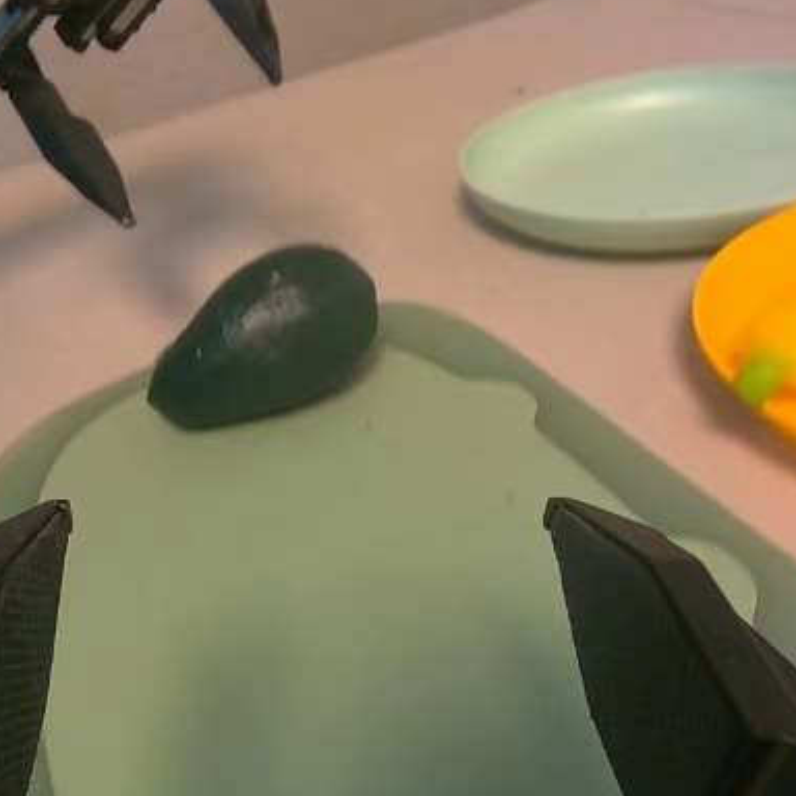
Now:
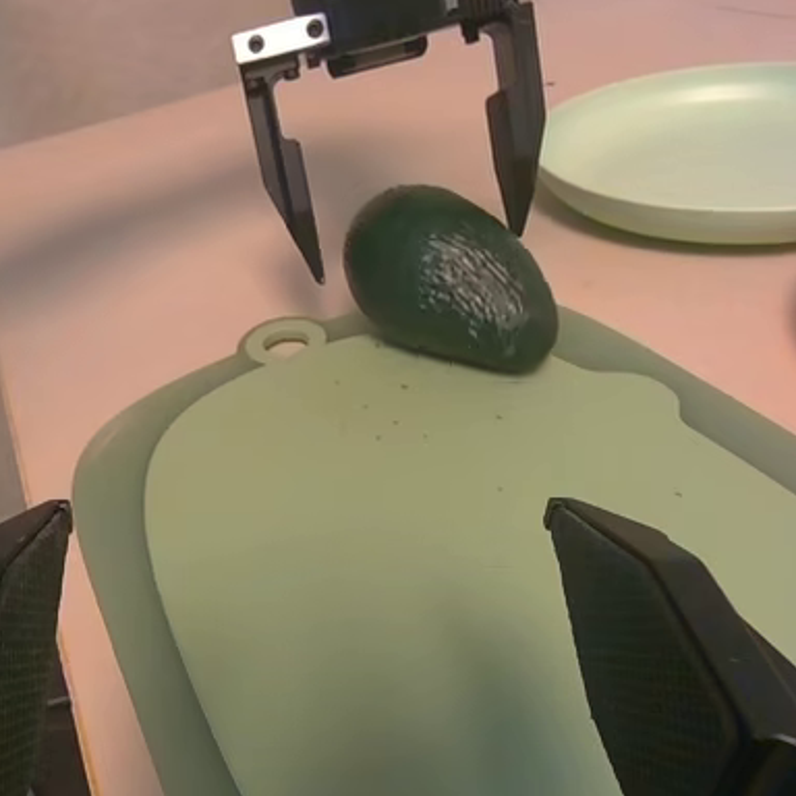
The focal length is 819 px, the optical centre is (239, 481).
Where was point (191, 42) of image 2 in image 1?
[209, 59]
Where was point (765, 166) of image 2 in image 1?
[694, 171]
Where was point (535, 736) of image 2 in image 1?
[311, 721]
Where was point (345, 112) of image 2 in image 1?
[318, 127]
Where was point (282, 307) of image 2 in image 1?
hidden
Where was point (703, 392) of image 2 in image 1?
[563, 399]
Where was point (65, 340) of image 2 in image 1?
[13, 355]
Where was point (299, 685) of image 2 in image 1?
[123, 670]
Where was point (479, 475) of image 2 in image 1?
[334, 480]
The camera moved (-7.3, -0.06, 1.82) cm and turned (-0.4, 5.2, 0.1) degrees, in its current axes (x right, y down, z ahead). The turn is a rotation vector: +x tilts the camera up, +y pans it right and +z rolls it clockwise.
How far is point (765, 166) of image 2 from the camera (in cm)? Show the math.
Same point in image 1: (694, 171)
Lens distortion: too large to triangulate
Depth by eye ≈ 40.2 cm
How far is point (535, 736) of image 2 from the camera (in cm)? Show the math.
Same point in image 1: (311, 721)
Lens distortion: small
With the camera's turn undone = (311, 721) rotated by (0.4, -5.2, -0.1) degrees = (237, 714)
Parallax in x = 237 − 535 = -298 px
Pixels from centre = 237 − 239 = -2 px
Depth = (focal length × move right − pixels from centre × move ahead) / parallax = (819 × (-7.3) − (-2) × 1.82) / (-298) = (-5978.7 − (-3.64)) / (-298) = -5975.06 / (-298) = 20.1 cm
